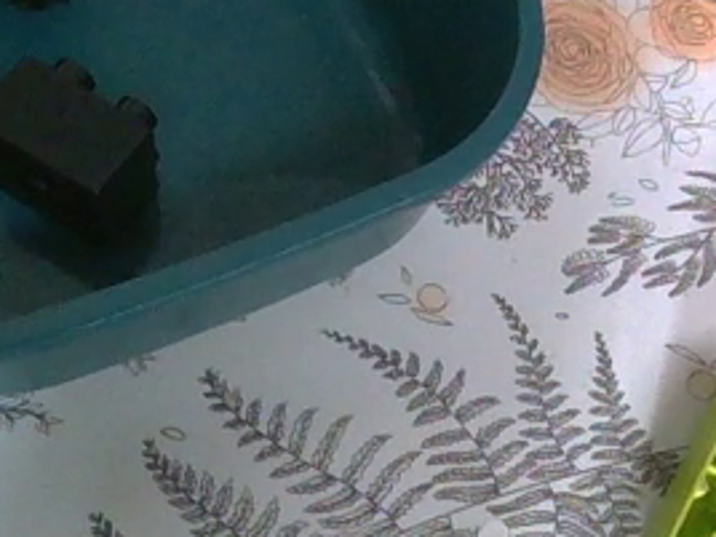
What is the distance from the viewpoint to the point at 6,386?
0.712ft

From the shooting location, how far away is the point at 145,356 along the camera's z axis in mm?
245

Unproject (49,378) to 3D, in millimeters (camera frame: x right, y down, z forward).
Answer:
(-60, 21, 222)

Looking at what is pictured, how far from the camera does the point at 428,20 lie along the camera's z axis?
25.7 centimetres

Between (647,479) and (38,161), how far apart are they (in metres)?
0.15

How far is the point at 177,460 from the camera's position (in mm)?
238

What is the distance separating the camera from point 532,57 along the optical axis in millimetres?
212

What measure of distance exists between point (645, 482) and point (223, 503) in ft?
0.32

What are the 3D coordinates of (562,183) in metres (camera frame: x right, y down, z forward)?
(0.056, -0.023, 0.278)

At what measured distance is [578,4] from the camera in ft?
0.99

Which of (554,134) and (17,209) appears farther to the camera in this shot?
(554,134)

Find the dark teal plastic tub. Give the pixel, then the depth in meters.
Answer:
[447,97], 0.256 meters

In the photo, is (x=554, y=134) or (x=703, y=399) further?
(x=554, y=134)

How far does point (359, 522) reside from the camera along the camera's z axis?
0.778 feet

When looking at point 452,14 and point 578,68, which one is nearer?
point 452,14

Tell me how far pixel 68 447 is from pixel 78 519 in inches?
0.61

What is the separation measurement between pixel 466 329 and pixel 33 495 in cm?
10.1

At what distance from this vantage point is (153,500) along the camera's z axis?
23.4cm

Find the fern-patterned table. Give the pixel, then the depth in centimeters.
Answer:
[340,503], 23.8 centimeters
